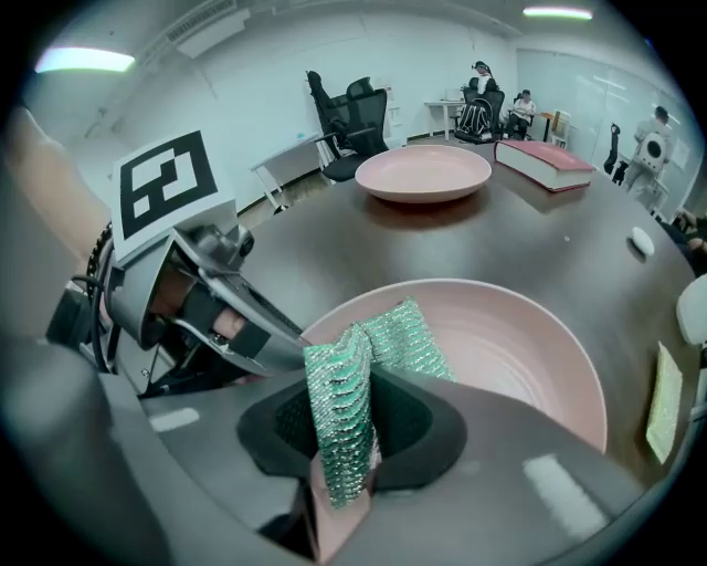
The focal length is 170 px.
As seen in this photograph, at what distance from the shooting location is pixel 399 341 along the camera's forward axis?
0.374 ft

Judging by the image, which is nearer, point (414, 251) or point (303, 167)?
point (414, 251)

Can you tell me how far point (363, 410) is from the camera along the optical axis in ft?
0.256

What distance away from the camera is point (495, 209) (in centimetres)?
19.4

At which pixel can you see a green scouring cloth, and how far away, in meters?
(344, 399), 0.076 meters

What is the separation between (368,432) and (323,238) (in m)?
0.248

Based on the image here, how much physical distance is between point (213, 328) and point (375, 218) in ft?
0.802

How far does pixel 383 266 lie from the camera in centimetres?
19.4

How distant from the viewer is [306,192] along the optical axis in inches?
89.87

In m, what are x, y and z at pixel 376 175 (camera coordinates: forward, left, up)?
(0.306, -0.045, 0.226)

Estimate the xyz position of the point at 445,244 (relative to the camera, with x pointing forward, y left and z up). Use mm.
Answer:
(186, -111, 49)

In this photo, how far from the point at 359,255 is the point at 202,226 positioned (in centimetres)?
17.0

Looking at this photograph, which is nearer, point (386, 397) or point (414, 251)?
point (386, 397)

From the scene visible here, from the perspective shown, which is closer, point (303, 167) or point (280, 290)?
point (280, 290)

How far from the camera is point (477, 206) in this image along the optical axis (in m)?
0.207

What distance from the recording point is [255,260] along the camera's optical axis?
284 millimetres

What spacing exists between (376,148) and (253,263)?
1.386 m

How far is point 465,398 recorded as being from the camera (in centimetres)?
5.4
